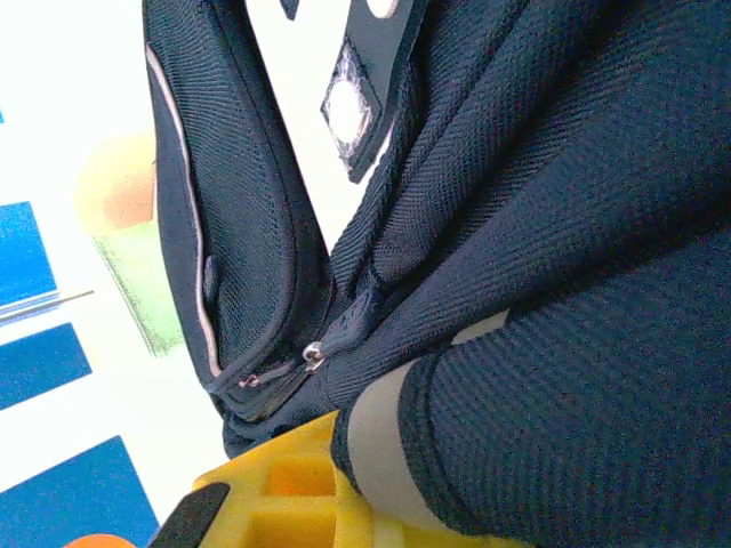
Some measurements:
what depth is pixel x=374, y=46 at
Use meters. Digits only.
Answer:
0.106
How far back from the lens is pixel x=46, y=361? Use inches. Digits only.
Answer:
27.5
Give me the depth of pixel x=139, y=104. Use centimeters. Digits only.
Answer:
48.6
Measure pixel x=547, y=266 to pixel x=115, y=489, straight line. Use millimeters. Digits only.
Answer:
781
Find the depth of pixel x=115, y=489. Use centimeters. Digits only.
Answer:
65.7
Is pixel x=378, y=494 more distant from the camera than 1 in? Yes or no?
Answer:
yes
